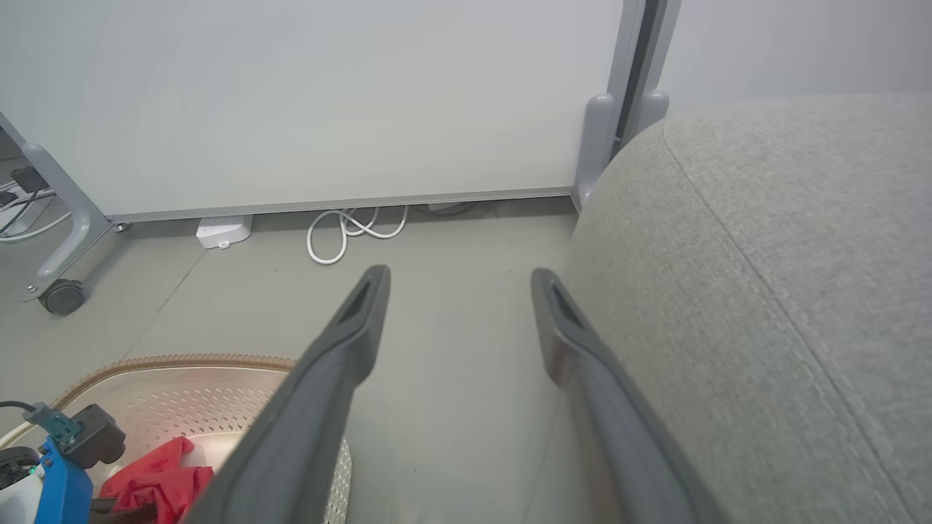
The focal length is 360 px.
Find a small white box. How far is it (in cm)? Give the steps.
Pixel: (223, 232)
Edges: (195, 234), (250, 231)
Size in pixels = √((250 − 195)² + (234 − 231)²) = 55 px
True size ≈ 10.2 cm
Distance from the camera = focal length × true size ÷ size in pixels = 360 × 10.2 ÷ 55 = 66.8 cm
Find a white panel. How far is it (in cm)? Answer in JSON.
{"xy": [328, 95], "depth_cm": 51.9}
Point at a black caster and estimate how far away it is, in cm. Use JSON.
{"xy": [62, 296], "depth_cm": 59.2}
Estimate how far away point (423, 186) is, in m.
0.633
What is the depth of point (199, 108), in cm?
52.9
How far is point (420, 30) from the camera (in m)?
0.459
